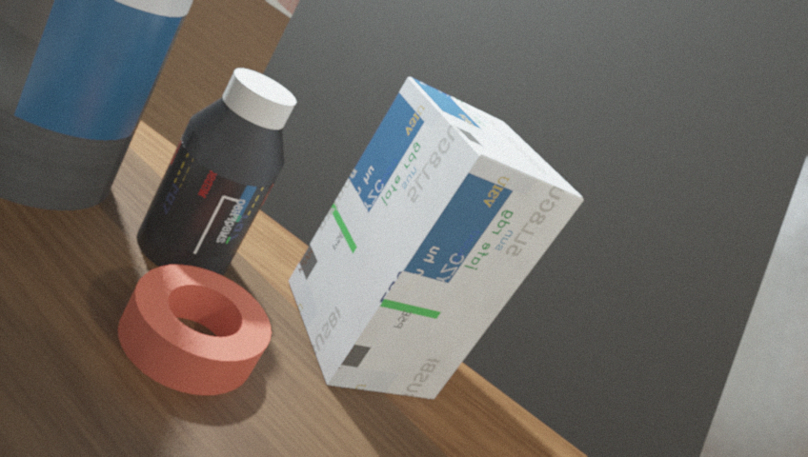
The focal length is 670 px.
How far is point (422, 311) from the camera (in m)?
0.302
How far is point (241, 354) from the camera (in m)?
0.264
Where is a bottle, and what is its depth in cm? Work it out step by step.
Location: (218, 176)
Edges: (175, 153), (265, 198)
Apparent size = sqrt((265 - 175)^2 + (198 - 153)^2) = 101 px
Actual size ≈ 4.5 cm
Depth = focal length * actual size / apparent size = 670 * 4.5 / 101 = 29.9 cm
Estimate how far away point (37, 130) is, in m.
0.283
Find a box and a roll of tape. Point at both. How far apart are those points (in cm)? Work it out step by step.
Box: at (425, 245), depth ≈ 27.9 cm
Roll of tape: at (187, 348), depth ≈ 25.0 cm
Gap across the image ≈ 9.8 cm
Depth gap = 27.9 - 25.0 = 2.9 cm
Straight-line distance = sqrt(gap across the image^2 + depth gap^2) = sqrt(9.8^2 + 2.9^2) = 10.2 cm
